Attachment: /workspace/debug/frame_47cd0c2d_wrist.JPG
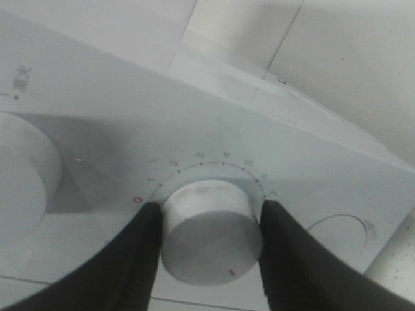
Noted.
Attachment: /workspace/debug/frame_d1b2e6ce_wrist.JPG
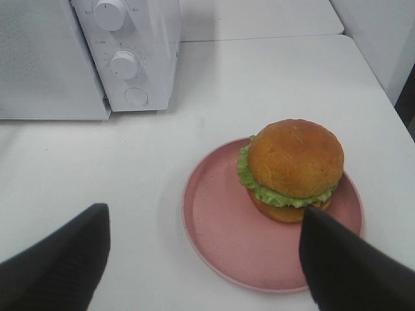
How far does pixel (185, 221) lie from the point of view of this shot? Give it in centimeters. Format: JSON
{"estimate_cm": 37.5}
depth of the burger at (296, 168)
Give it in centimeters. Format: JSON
{"estimate_cm": 33.3}
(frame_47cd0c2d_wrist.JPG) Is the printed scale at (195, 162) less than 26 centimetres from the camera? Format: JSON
{"estimate": true}
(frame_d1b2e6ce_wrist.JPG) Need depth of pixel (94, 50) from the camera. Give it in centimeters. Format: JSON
{"estimate_cm": 44.4}
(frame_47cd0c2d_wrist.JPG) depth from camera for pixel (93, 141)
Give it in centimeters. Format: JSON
{"estimate_cm": 10.4}
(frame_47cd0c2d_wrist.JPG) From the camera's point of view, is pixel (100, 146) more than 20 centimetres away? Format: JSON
{"estimate": false}
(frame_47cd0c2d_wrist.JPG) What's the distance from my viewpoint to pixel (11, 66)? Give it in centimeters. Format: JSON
{"estimate_cm": 9.1}
